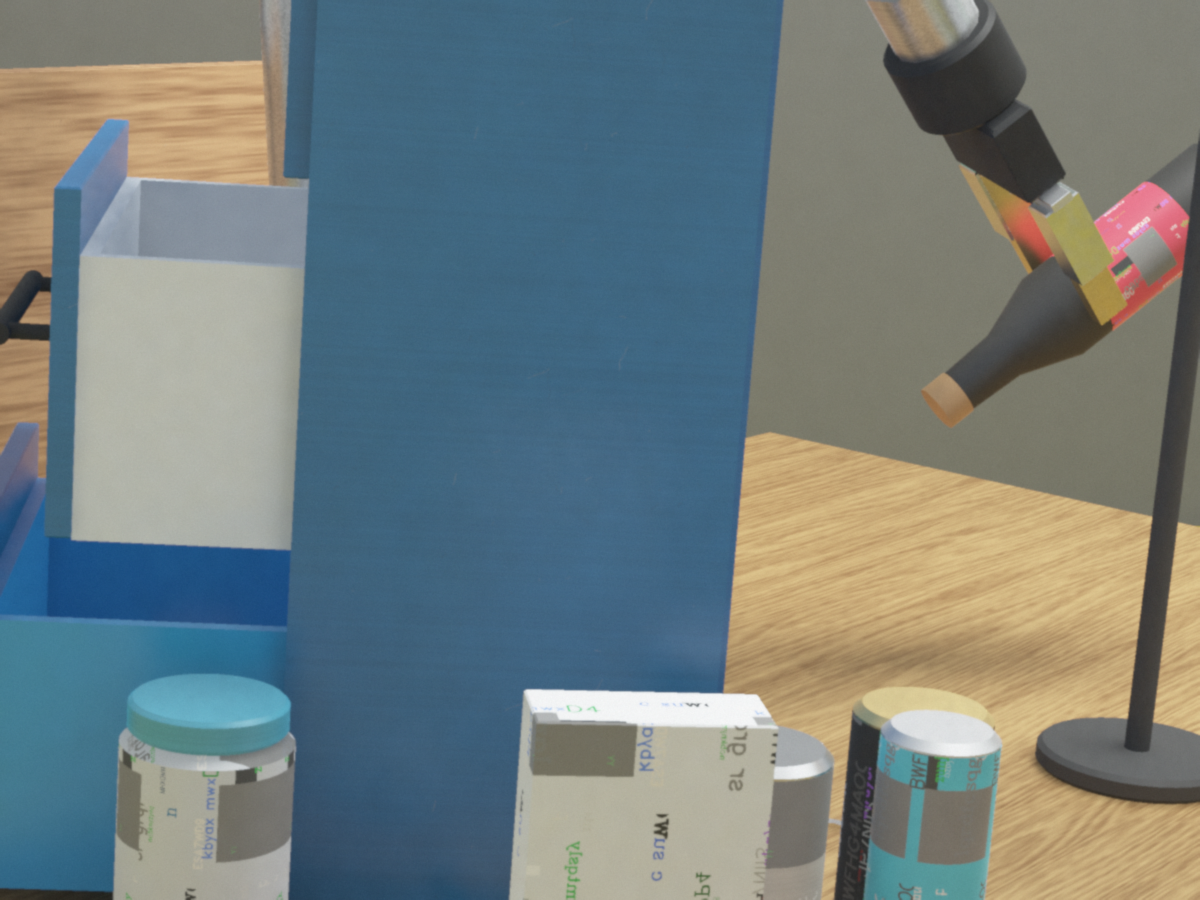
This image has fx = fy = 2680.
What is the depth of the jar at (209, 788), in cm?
114.9
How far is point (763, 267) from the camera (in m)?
4.672
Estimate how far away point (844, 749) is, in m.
1.551
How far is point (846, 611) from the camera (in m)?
1.835
